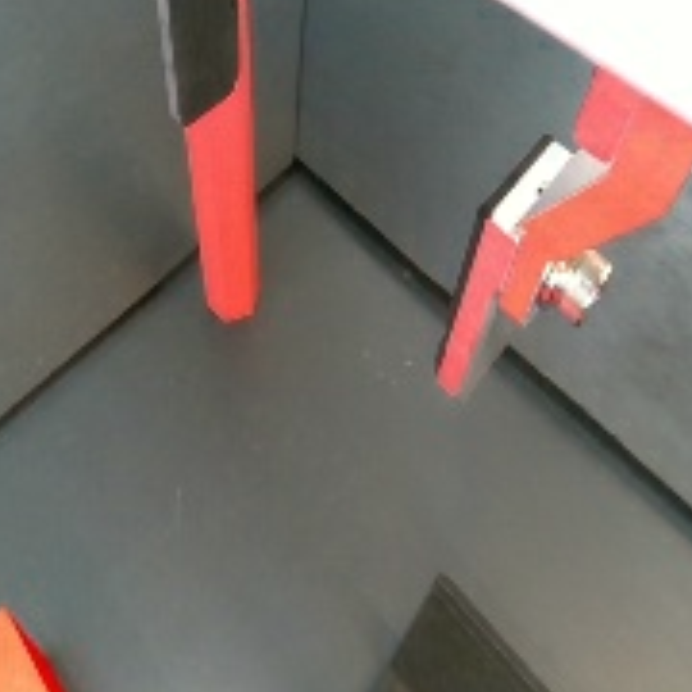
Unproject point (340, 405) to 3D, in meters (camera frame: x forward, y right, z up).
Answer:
(0.335, -0.004, -0.025)

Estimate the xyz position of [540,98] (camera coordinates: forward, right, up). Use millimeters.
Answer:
(344, 107, 103)

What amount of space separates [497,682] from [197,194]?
0.701 feet

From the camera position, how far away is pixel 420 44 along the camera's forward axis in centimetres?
37.3

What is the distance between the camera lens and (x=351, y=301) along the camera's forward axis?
369 millimetres

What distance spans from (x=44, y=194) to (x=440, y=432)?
0.24 metres

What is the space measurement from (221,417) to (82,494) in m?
0.08

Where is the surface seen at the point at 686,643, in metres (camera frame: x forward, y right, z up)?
(0.294, 0.155, -0.102)

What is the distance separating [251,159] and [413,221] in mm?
117

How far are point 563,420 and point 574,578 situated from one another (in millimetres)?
67

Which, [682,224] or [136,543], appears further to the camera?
[682,224]

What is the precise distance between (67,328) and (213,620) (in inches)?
5.78

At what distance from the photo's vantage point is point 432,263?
368 millimetres

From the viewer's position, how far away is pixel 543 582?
0.30 metres

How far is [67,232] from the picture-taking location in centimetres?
31.9

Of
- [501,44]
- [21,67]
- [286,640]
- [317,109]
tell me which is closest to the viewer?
[286,640]

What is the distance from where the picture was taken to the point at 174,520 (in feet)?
0.97

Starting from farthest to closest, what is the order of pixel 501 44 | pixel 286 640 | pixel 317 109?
pixel 317 109
pixel 501 44
pixel 286 640

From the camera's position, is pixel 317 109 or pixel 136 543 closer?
pixel 136 543

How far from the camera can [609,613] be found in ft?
0.97

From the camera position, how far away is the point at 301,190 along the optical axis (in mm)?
410

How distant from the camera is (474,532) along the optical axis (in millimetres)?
309

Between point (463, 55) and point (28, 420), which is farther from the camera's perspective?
point (463, 55)
